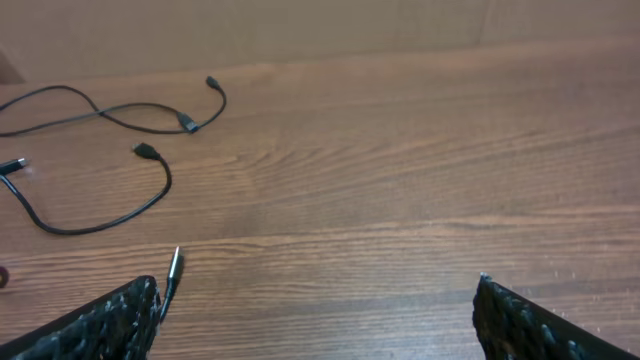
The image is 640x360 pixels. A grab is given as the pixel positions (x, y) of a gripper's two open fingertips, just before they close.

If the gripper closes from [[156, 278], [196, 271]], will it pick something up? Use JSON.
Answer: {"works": true}

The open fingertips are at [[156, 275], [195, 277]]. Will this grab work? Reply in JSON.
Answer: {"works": true}

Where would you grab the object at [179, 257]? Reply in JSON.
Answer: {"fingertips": [[160, 274], [192, 274]]}

